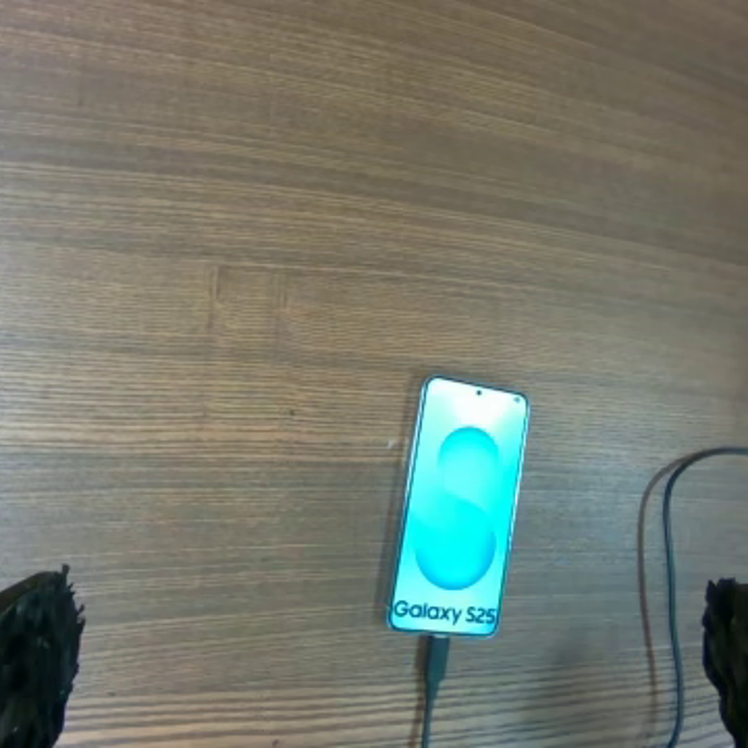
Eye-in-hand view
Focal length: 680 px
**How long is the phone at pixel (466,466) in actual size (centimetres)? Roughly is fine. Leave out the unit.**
14

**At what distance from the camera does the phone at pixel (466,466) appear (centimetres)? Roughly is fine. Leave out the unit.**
40

